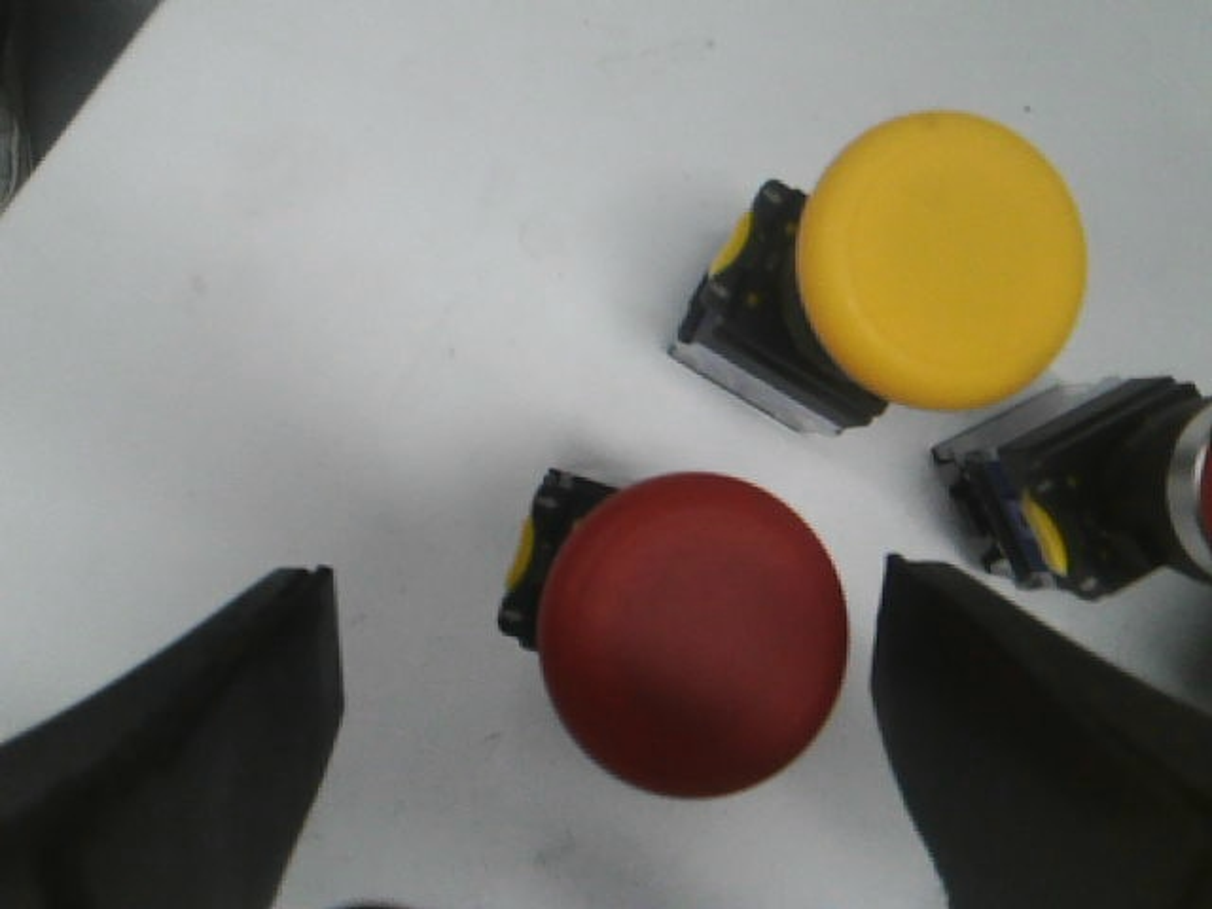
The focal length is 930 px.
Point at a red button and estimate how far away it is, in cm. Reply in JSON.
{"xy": [692, 616], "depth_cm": 11.1}
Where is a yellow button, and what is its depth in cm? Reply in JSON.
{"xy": [940, 245], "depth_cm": 11.8}
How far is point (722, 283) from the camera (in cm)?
15.1
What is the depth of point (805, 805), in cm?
18.9
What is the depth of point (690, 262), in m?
0.191
